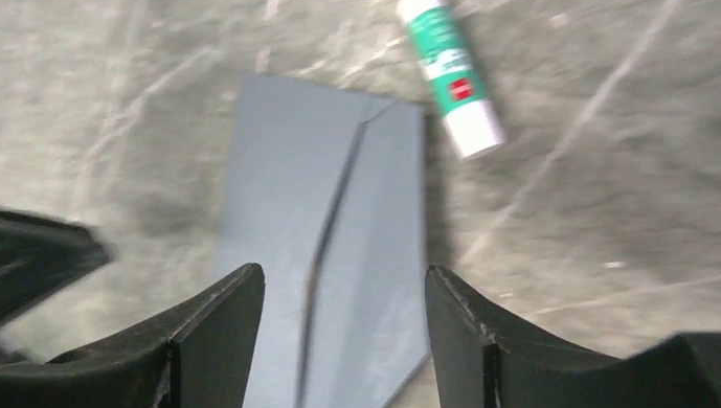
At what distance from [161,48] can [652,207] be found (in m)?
0.313

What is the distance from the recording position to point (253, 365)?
0.958 feet

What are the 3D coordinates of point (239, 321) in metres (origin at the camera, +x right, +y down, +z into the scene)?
(-0.032, 0.031, 0.120)

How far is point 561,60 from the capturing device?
199mm

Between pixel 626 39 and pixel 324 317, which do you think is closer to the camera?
pixel 626 39

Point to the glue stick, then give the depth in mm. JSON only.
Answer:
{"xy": [451, 68], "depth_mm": 203}

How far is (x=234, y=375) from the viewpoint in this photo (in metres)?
0.114

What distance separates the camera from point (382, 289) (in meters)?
0.246

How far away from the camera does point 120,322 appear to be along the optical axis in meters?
0.365

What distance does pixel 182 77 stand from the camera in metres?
0.312

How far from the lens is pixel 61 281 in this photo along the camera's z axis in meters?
0.243

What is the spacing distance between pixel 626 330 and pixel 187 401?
18.3 centimetres

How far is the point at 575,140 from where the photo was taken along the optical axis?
19.8 centimetres

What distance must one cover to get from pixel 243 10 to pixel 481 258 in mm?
207

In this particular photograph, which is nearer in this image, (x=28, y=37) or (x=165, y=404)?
(x=165, y=404)

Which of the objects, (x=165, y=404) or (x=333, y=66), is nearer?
(x=165, y=404)

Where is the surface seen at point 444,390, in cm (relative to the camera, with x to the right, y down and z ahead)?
(2.1, 4.7, 11.3)

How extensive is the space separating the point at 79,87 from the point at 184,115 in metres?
0.128
